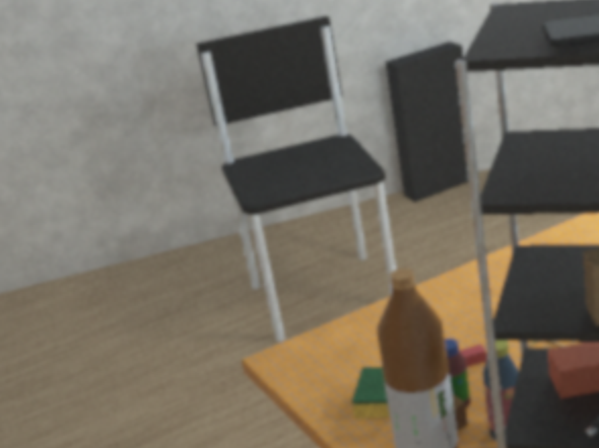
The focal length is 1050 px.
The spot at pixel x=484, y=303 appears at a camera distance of one hundred thirteen centimetres.
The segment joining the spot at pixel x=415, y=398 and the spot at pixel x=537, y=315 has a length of twenty-seven centimetres.
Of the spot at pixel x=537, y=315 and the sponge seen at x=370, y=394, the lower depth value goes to the spot at pixel x=537, y=315.
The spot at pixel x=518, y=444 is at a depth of one hundred twenty-one centimetres.
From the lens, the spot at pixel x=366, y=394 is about one hundred sixty centimetres away.
